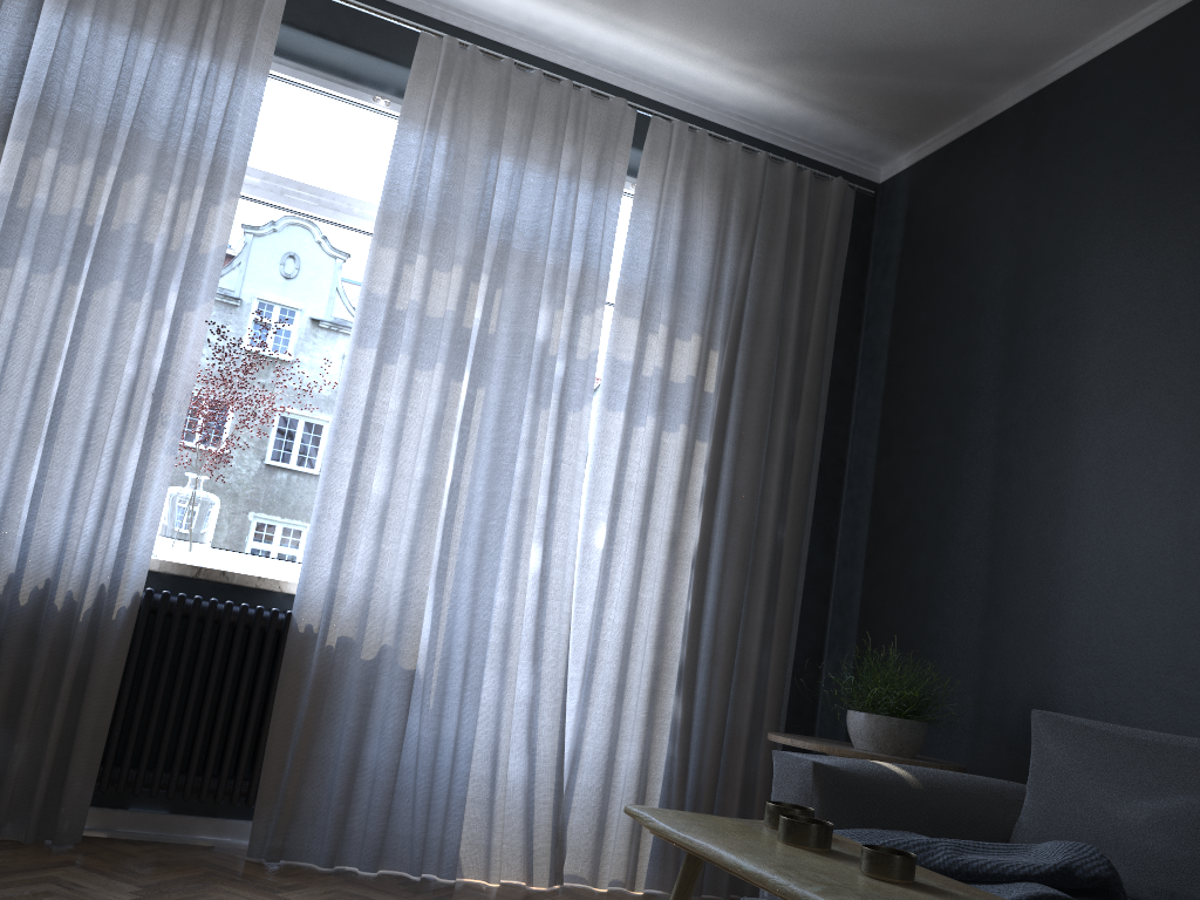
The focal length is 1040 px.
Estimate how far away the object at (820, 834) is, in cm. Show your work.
Endpoints: (765, 812), (915, 871)
Physical size ≈ 21.2 cm
Size in pixels = √((915 − 765)² + (871 − 812)²) = 161 px
Distance from the camera = focal length × physical size ÷ size in pixels = 1040 × 21.2 ÷ 161 = 136.9 cm
